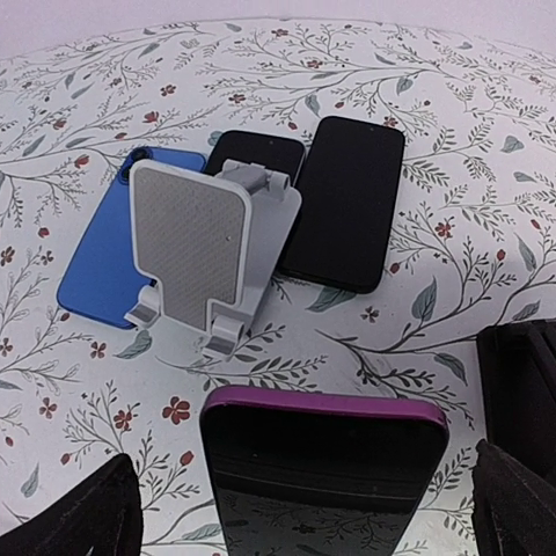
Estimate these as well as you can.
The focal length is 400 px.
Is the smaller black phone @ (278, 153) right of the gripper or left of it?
Should be left.
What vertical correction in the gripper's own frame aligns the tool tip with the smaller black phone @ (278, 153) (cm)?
Go 4.8 centimeters up.
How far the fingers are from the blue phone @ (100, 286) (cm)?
approx 21.0 centimeters
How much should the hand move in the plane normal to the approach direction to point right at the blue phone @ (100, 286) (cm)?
The gripper should go 13.7 centimeters left and 2.3 centimeters down.
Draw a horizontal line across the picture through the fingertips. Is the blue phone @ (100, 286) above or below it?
In the picture, the blue phone @ (100, 286) is above the fingertips.
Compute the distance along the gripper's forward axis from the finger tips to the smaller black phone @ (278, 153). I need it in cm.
23.7 centimeters or so.
